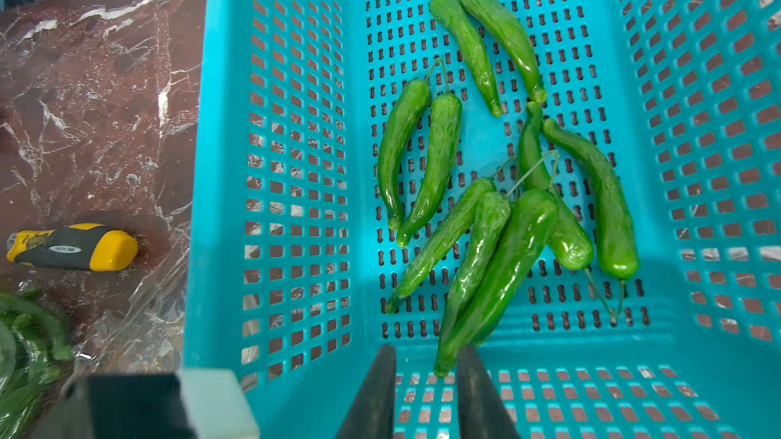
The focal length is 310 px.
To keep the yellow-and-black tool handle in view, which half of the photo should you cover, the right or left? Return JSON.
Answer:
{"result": "right"}
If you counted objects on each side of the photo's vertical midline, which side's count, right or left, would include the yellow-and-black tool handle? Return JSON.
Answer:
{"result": "left"}
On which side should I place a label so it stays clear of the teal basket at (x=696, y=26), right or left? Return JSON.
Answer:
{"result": "left"}
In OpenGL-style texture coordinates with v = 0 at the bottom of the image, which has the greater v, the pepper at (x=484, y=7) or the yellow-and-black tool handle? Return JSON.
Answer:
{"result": "the pepper"}
